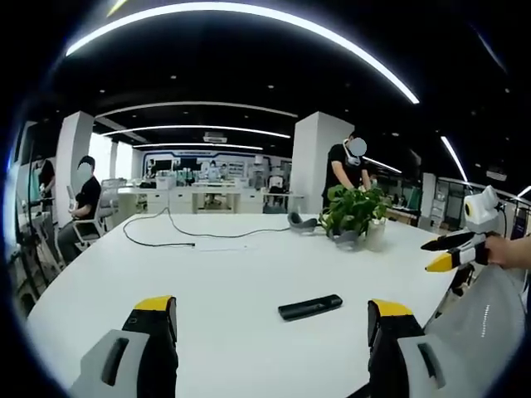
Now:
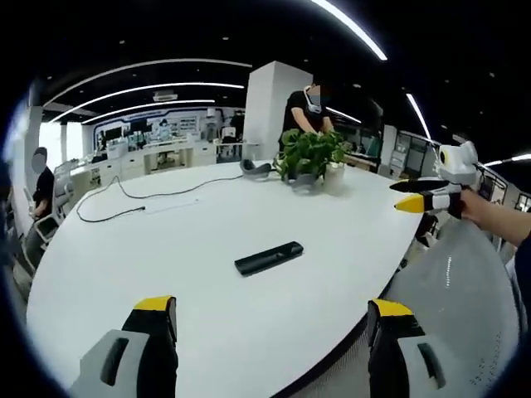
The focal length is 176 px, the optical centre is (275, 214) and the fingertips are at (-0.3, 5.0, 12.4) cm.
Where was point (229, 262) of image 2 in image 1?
[272, 308]
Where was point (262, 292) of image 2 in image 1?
[301, 336]
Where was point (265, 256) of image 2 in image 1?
[307, 305]
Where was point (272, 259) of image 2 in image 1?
[313, 309]
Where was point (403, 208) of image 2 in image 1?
[433, 269]
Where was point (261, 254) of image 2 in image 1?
[304, 303]
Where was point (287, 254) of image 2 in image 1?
[327, 306]
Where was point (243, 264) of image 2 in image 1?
[286, 310]
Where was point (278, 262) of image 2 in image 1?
[318, 311]
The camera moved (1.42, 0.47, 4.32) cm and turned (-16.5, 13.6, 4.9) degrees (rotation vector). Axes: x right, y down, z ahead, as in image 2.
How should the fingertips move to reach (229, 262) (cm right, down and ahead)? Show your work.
In image 1: (272, 308)
Lens distortion: too large to triangulate
Depth by eye ≈ 33.4 cm
Right of the camera ≈ -9.2 cm
Down from the camera ≈ 9.6 cm
Offset = (right, down, depth) − fingertips = (-9.2, 9.6, 33.4) − (-0.3, 5.0, 12.4) = (-8.9, 4.6, 21.0) cm
Would closing now pinch that exact spot? no
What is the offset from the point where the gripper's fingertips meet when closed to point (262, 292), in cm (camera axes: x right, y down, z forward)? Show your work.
In image 1: (301, 336)
Lens distortion: too large to triangulate
Depth by eye ≈ 27.8 cm
Right of the camera ≈ -2.2 cm
Down from the camera ≈ 13.2 cm
Offset = (right, down, depth) − fingertips = (-2.2, 13.2, 27.8) − (-0.3, 5.0, 12.4) = (-1.9, 8.2, 15.4) cm
Would closing now pinch that exact spot? no
